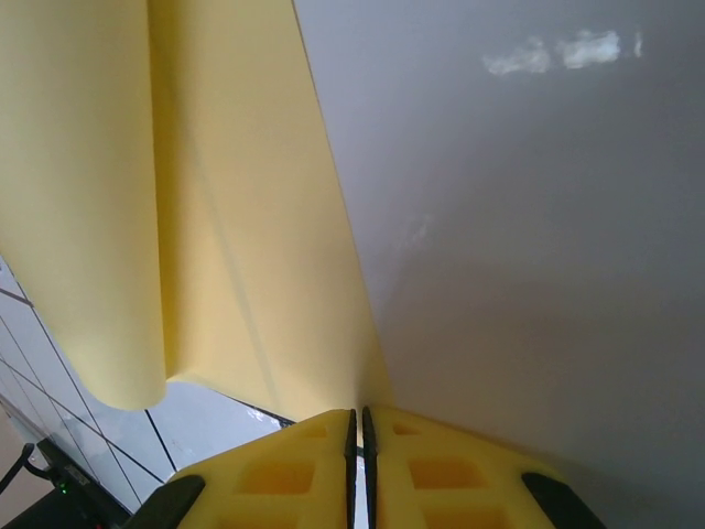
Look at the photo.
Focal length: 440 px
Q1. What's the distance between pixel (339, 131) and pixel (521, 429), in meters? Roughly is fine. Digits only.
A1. 0.06

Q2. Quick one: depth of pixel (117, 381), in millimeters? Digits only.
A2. 118

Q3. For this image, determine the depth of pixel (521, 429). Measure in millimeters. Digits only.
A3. 71

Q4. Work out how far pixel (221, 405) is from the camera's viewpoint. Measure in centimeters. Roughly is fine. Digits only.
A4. 14

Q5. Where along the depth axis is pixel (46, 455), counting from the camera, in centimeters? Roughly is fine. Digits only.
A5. 45

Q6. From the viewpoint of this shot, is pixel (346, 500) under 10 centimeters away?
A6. Yes.

